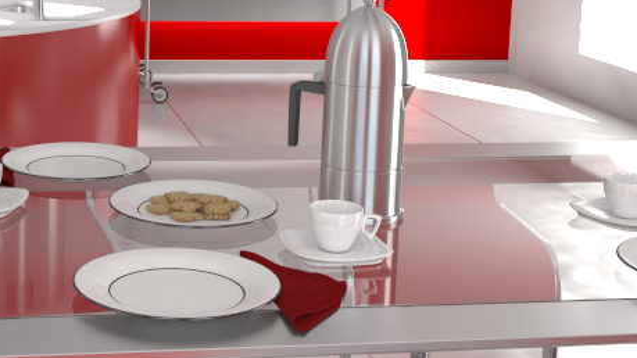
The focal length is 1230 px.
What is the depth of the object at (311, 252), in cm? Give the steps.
Opposite edges: (284, 245), (391, 250)
Actual span ≈ 12.4 cm
Span in pixels = √((391 - 284)² + (250 - 245)²) = 107 px
Distance from the camera = focal length · actual span / span in pixels = 1230 · 12.4 / 107 = 142.5 cm
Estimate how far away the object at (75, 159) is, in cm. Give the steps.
Opposite edges: (1, 160), (150, 160)
Actual span ≈ 21.5 cm
Span in pixels = 150 - 1 = 149 px
Distance from the camera = focal length · actual span / span in pixels = 1230 · 21.5 / 149 = 177.5 cm
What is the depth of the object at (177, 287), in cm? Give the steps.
Opposite edges: (74, 284), (280, 284)
Actual span ≈ 21.4 cm
Span in pixels = 280 - 74 = 206 px
Distance from the camera = focal length · actual span / span in pixels = 1230 · 21.4 / 206 = 127.8 cm
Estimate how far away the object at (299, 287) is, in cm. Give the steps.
Opposite edges: (239, 253), (346, 289)
Actual span ≈ 11.9 cm
Span in pixels = √((346 - 239)² + (289 - 253)²) = 113 px
Distance from the camera = focal length · actual span / span in pixels = 1230 · 11.9 / 113 = 129.5 cm
